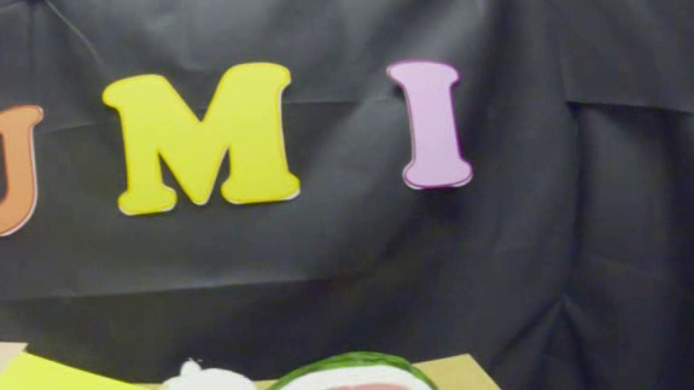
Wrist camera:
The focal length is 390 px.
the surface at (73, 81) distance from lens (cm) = 54.5
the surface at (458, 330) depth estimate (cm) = 77.1
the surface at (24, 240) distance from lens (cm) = 53.1
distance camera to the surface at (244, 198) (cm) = 64.6
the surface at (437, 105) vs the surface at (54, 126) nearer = surface at (54, 126)
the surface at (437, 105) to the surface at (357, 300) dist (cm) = 45.2
